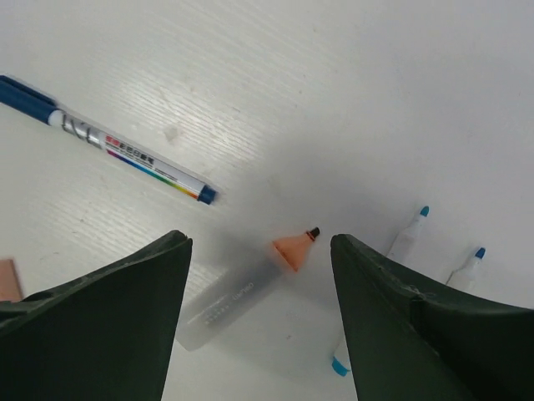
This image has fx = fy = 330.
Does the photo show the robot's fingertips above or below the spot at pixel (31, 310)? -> above
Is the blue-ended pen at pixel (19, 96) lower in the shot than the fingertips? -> no
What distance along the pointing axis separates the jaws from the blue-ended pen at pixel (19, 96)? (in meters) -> 0.074
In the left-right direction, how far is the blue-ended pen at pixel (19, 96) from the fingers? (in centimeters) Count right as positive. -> -13.1
